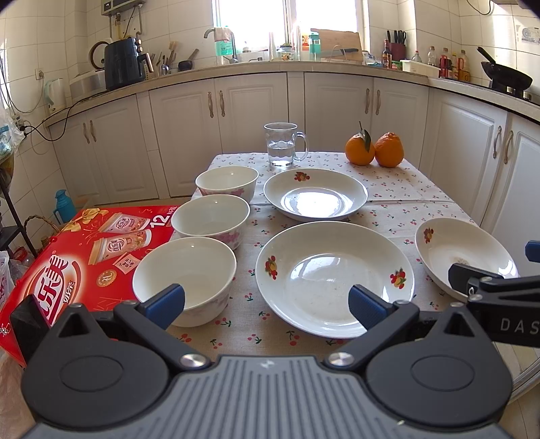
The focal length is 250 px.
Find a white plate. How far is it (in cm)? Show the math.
Pixel: (308, 194)
Opposite edges: (265, 195), (367, 195)
Apparent size = 367 − 265 = 102 px
True size ≈ 17.5 cm
Distance from the camera = focal length × true size / apparent size = 250 × 17.5 / 102 = 42.9 cm
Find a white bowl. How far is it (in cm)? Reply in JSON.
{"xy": [201, 264], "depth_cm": 28.0}
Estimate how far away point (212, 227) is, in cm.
36.9
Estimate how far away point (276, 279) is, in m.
0.28
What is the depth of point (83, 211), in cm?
51.8
